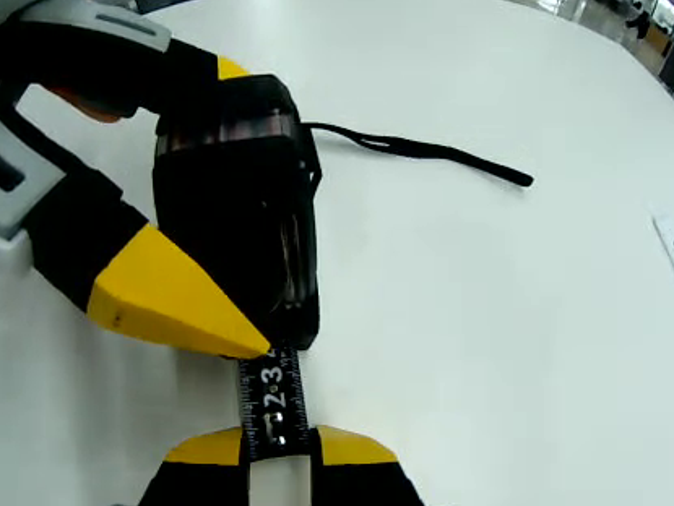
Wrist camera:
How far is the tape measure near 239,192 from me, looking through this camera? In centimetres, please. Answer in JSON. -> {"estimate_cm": 8.4}
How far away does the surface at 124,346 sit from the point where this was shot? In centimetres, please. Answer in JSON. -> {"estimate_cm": 12.9}
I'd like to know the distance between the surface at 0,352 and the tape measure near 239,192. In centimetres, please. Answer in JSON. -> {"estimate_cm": 17.7}
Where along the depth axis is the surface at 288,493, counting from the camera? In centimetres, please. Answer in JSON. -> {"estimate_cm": 10.8}
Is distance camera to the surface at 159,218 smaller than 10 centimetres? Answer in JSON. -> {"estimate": true}
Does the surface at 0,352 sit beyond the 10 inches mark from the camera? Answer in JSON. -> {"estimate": false}
